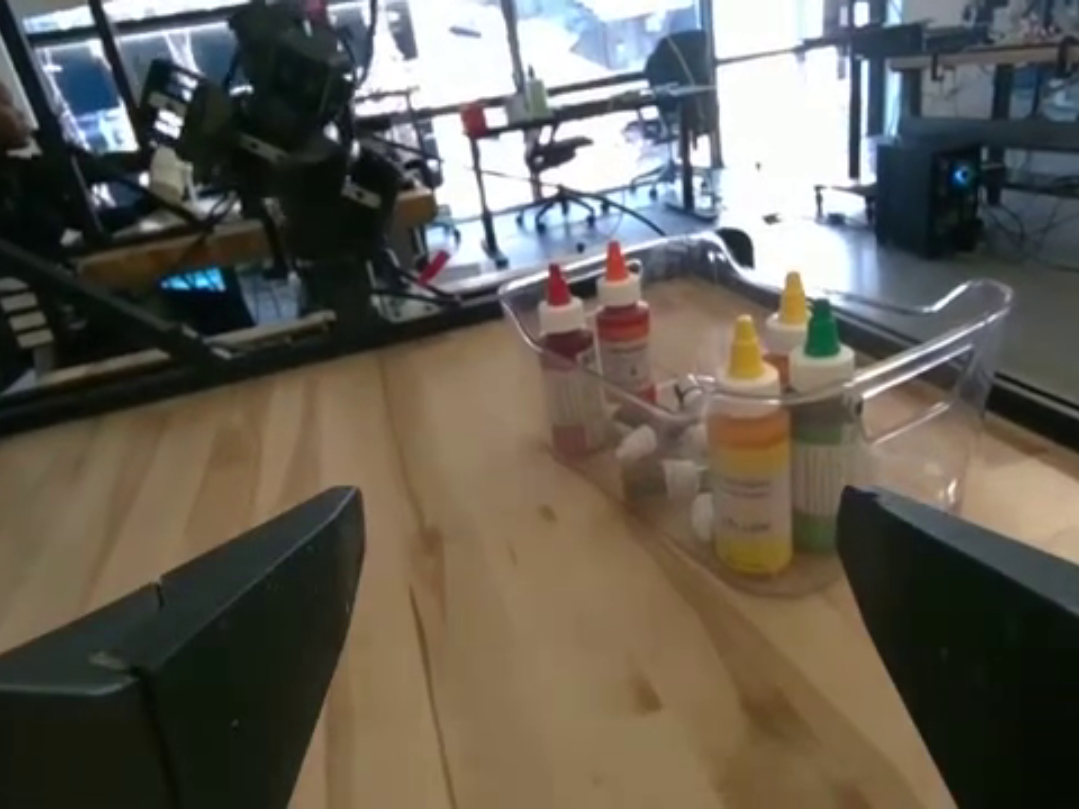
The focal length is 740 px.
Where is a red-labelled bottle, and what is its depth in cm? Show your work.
Pixel: (569, 347)
Edges: (555, 265), (582, 454)
Size in pixels = sqrt((582 - 555)^2 + (454 - 265)^2) = 191 px
Real size: about 12.1 cm
Distance from the camera = focal length * real size / size in pixels = 740 * 12.1 / 191 = 46.9 cm
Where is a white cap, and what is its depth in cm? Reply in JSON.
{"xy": [621, 293], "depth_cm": 46.8}
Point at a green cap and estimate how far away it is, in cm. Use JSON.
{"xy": [819, 347], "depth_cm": 32.4}
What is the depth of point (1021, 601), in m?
0.073
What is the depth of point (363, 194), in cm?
55.2
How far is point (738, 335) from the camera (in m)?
0.311
